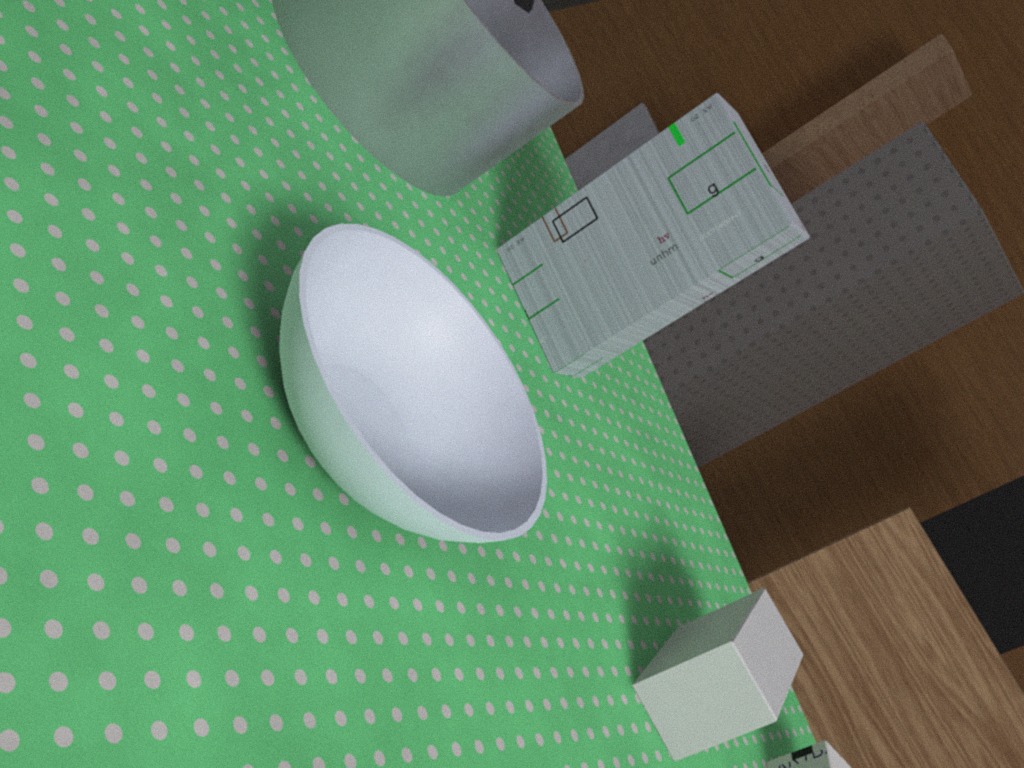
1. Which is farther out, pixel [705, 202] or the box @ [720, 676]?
Pixel [705, 202]
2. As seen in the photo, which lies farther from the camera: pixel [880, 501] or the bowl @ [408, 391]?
Pixel [880, 501]
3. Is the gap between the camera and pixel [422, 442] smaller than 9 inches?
No
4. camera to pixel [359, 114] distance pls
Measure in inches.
Approx. 20.9 inches
